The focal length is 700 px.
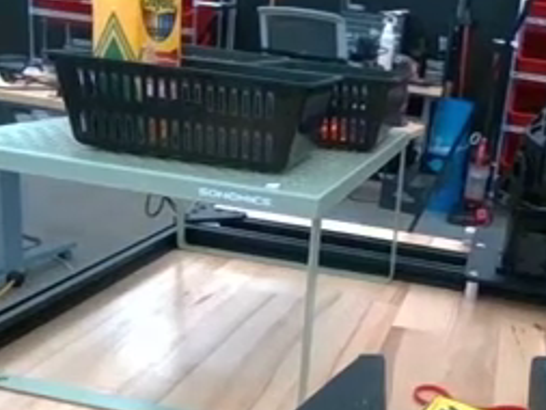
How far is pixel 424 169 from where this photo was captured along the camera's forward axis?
3586 millimetres

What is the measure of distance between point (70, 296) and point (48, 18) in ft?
12.772

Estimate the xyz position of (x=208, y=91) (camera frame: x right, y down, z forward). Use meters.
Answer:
(-0.033, -0.062, 0.407)

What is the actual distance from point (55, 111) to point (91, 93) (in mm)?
1798

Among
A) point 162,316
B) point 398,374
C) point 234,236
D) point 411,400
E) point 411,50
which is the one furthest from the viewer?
point 411,50

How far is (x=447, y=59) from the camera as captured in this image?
368.2 centimetres

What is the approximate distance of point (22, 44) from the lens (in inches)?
170.39

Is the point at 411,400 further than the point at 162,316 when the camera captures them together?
No

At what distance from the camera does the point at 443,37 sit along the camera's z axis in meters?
3.694

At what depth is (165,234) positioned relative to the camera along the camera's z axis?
74.1cm

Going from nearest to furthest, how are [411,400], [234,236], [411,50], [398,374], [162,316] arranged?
1. [411,400]
2. [398,374]
3. [162,316]
4. [234,236]
5. [411,50]

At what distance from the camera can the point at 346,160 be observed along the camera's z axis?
19.07 inches

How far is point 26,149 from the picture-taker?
16.86 inches

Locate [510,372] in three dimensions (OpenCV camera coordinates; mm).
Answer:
(182, 129, 509)

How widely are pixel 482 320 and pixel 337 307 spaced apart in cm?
13.2

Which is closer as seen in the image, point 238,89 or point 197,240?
point 238,89

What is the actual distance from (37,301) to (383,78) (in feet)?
1.012

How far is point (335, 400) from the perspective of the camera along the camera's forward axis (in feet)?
0.283

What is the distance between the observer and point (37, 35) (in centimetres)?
422.9

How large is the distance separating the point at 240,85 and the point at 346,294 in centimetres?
30.4

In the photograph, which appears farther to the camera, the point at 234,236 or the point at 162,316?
the point at 234,236

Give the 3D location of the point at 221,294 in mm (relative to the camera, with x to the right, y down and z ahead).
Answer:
(-43, 81, 637)

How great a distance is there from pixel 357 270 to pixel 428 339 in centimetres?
16.4
